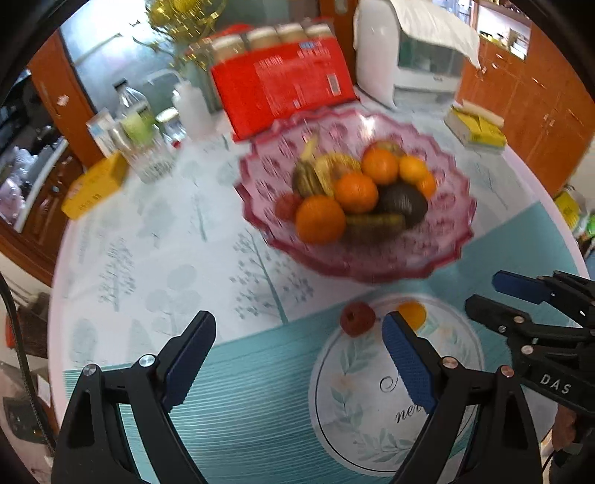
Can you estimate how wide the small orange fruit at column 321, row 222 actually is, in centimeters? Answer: about 4.6 cm
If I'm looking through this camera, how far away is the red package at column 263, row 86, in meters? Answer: about 0.310 m
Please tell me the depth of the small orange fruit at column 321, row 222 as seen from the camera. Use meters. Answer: about 0.197 m
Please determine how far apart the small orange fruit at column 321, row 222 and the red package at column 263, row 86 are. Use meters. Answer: about 0.288 m
